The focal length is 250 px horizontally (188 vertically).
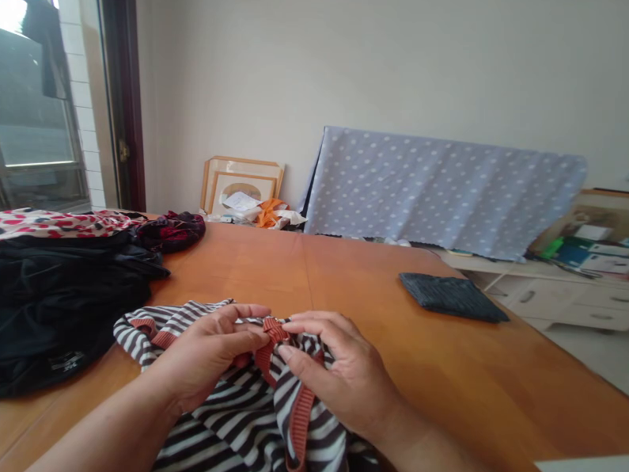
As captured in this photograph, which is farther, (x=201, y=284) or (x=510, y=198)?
(x=510, y=198)

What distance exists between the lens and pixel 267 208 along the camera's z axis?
53.79 inches

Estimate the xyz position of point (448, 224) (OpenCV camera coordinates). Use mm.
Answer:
(728, -90, 1605)

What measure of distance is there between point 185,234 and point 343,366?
0.56 meters

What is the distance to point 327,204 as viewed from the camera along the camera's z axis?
56.03 inches

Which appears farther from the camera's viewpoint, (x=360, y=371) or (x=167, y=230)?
(x=167, y=230)

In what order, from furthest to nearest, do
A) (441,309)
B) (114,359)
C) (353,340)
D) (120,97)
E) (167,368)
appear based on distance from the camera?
(120,97), (441,309), (114,359), (353,340), (167,368)

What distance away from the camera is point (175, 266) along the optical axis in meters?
0.53

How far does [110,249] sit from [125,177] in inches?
41.78

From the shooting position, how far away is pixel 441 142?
4.298 feet

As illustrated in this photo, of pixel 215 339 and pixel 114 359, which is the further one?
pixel 114 359

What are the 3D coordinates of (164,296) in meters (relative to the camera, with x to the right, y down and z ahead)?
(-0.272, 0.147, 0.423)

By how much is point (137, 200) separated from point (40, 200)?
622 millimetres

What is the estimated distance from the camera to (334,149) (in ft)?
4.11

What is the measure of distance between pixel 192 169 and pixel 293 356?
5.154ft

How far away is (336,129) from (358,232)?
0.75 m

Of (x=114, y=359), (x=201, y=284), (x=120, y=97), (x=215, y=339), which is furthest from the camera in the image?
(x=120, y=97)

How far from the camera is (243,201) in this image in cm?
144.1

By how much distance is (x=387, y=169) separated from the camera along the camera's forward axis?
1.38m

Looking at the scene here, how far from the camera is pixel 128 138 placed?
106.4 cm

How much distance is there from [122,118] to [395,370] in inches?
60.43

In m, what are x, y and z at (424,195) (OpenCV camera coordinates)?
(0.564, -0.290, 1.479)

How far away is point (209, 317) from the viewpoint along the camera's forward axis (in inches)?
10.78
